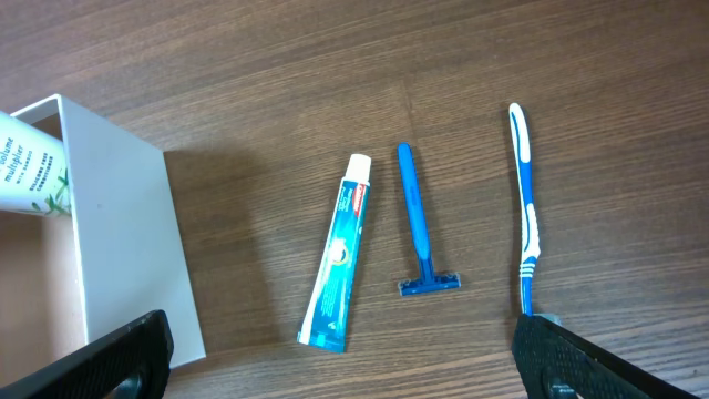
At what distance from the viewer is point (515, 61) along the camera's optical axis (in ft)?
0.952

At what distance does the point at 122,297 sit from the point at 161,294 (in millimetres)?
36

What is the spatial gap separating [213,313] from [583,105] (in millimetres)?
329

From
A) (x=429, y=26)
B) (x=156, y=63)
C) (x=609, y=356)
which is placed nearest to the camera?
(x=609, y=356)

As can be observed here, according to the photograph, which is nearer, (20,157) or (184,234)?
(20,157)

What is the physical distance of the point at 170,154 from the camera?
325 millimetres

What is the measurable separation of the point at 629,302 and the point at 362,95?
0.245 metres

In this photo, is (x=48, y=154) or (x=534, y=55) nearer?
(x=48, y=154)

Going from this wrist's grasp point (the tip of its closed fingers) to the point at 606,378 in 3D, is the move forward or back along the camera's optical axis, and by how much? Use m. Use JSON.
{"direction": "back", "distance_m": 0.031}

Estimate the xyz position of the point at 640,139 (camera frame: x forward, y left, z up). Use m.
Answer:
(0.259, -0.211, 0.043)

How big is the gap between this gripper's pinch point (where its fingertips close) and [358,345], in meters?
0.178

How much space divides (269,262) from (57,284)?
7.76 inches

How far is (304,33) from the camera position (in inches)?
13.08

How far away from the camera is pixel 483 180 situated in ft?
0.890

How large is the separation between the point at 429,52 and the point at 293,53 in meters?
0.122

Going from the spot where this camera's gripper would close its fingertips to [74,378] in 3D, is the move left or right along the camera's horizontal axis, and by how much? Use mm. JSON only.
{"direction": "left", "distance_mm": 47}

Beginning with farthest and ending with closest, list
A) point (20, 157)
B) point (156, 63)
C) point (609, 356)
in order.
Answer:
point (156, 63) → point (20, 157) → point (609, 356)

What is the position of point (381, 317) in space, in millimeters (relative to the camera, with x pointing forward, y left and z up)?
(260, -22, -86)

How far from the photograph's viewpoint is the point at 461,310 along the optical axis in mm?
252

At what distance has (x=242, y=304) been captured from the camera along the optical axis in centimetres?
28.0

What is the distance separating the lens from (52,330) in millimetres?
302

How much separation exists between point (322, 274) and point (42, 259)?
0.868 ft

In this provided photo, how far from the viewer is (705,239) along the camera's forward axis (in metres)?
0.237

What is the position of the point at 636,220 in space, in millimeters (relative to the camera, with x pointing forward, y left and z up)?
(247, -198, -15)

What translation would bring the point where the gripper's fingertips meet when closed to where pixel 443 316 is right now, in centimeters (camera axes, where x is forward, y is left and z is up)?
(15.8, -6.6, -4.8)

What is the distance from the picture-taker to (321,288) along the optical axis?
0.259 metres

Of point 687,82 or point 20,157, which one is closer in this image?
point 20,157
